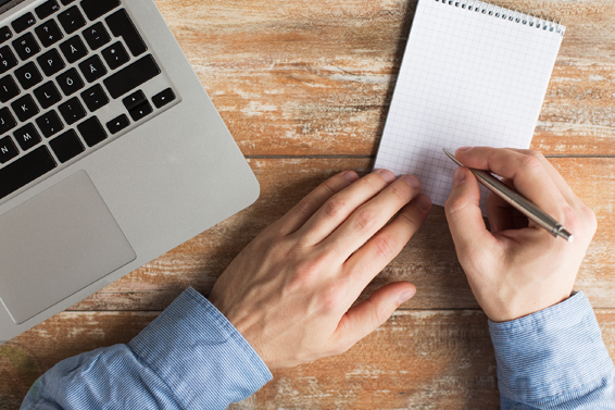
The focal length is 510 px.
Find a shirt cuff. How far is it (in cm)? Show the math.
Pixel: (200, 356)
Opposite edges: (155, 319), (249, 395)
Span in the image = √((249 − 155)² + (395 − 319)²) = 121 px
Physical span ≈ 9.0 cm
Distance from the camera = focal length × physical span / span in the image = 510 × 9.0 / 121 = 37.9 cm
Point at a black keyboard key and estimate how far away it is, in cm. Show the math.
Pixel: (132, 76)
Opposite edges: (108, 90), (155, 63)
Span in the image = √((155 − 108)² + (90 − 63)²) = 54 px
Physical span ≈ 3.9 cm
Distance from the camera = focal length × physical span / span in the image = 510 × 3.9 / 54 = 36.8 cm
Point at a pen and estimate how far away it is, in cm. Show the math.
Pixel: (517, 201)
Opposite edges: (443, 149), (573, 239)
Span in the image = √((573 − 443)² + (239 − 149)²) = 158 px
Physical span ≈ 10.7 cm
Distance from the camera = focal length × physical span / span in the image = 510 × 10.7 / 158 = 34.5 cm
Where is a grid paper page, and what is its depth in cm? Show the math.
Pixel: (464, 85)
Opposite edges: (401, 174), (516, 13)
Span in the image = √((516 − 401)² + (174 − 13)²) = 198 px
Physical span ≈ 15.7 cm
Distance from the camera = focal length × physical span / span in the image = 510 × 15.7 / 198 = 40.4 cm
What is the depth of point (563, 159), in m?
0.415
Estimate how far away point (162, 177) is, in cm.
36.6
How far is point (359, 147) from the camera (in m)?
0.414
